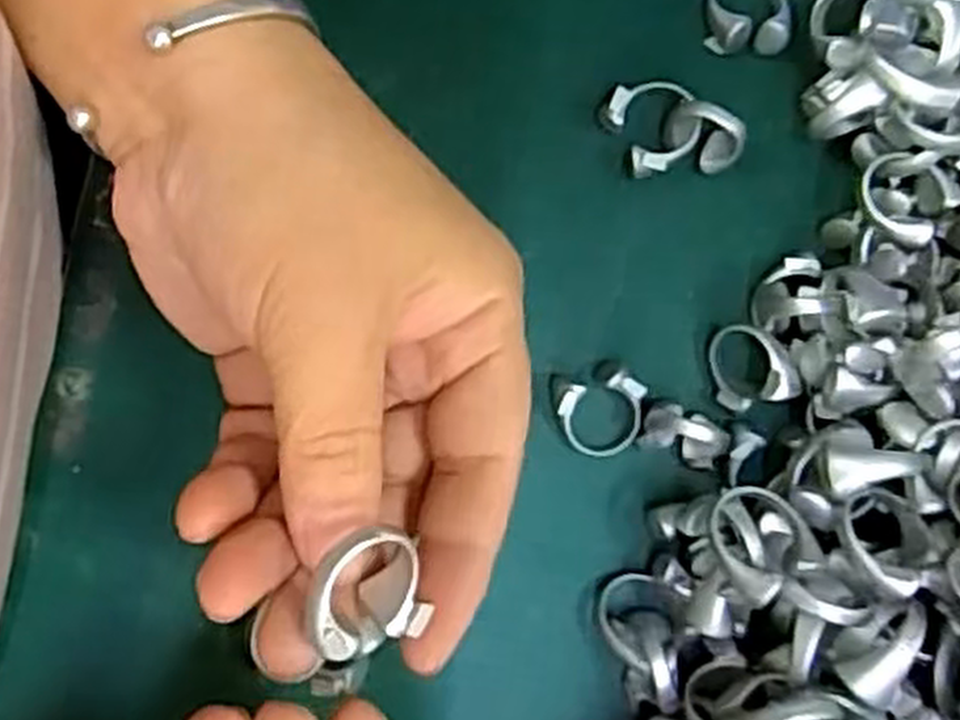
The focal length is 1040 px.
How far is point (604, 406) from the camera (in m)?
0.265
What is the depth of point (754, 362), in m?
0.267
